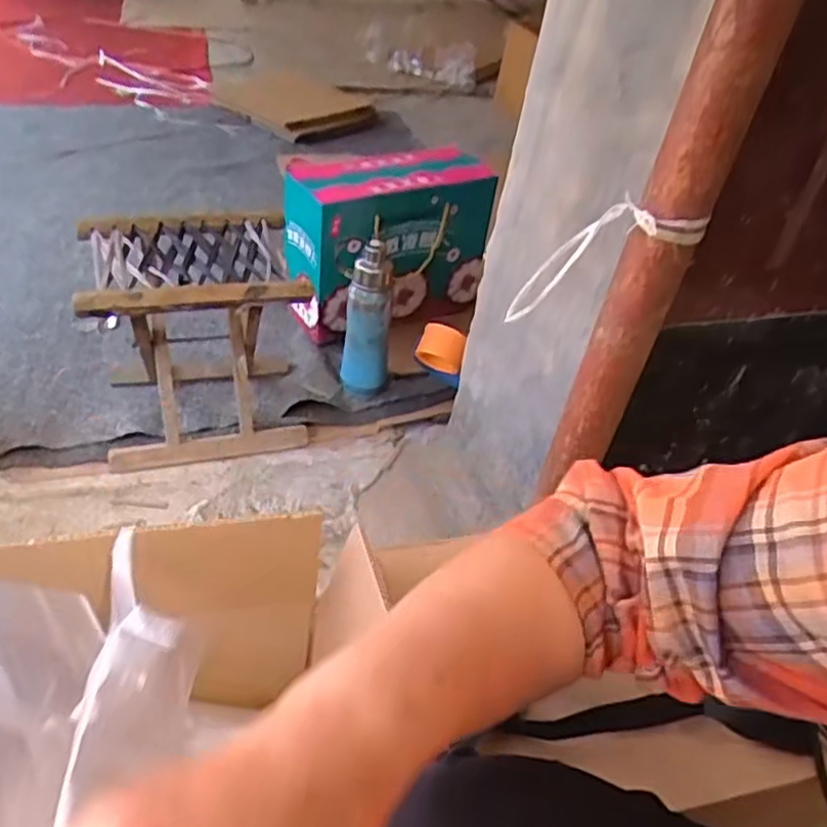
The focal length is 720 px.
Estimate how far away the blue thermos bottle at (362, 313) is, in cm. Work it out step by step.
Edges: (377, 233), (360, 393)
Physical size ~ 24.4 cm
Apparent size = sqrt((377 - 360)**2 + (393 - 233)**2) = 161 px
Distance from the camera = focal length * physical size / apparent size = 720 * 24.4 / 161 = 109.1 cm
